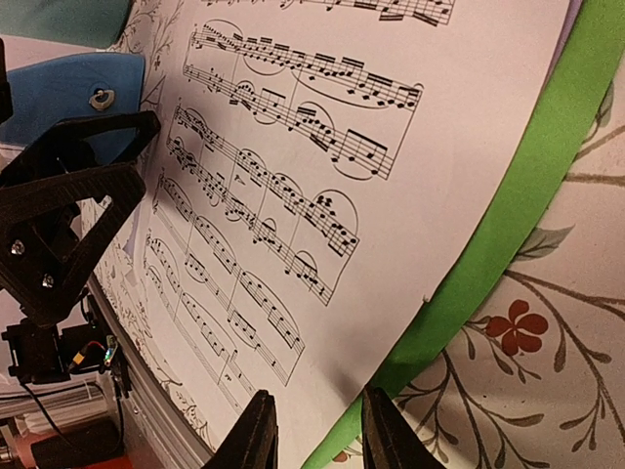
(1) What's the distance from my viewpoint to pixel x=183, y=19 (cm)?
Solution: around 17.7 centimetres
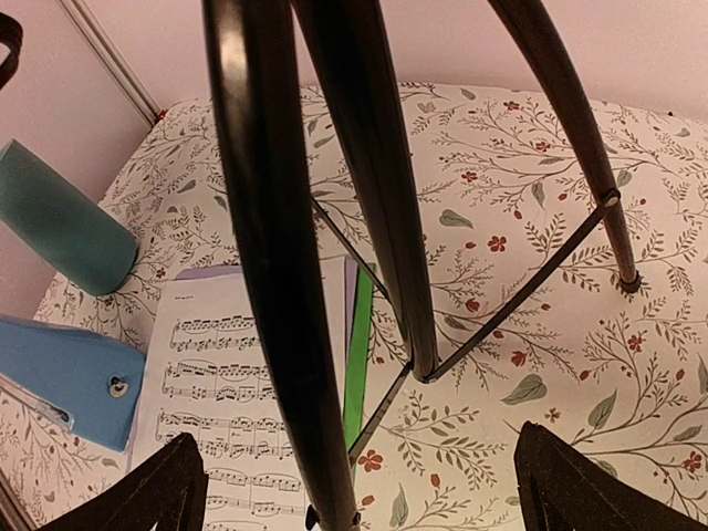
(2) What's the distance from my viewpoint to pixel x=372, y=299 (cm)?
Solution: around 31.0 centimetres
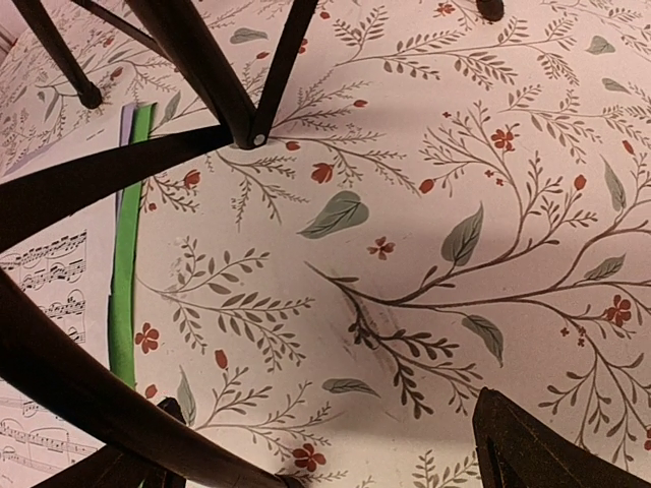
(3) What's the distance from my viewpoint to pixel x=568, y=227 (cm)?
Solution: around 14.1 centimetres
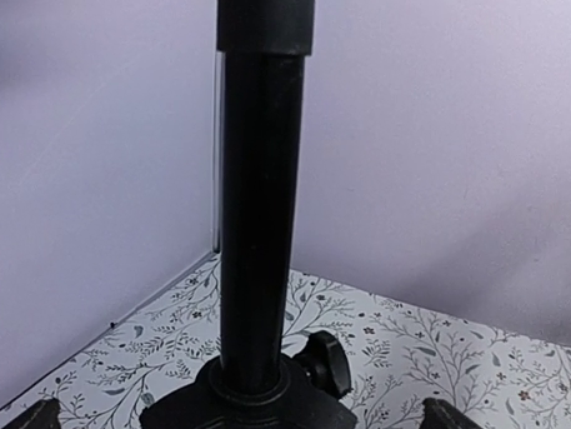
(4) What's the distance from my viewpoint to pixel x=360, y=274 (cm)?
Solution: around 76.1 centimetres
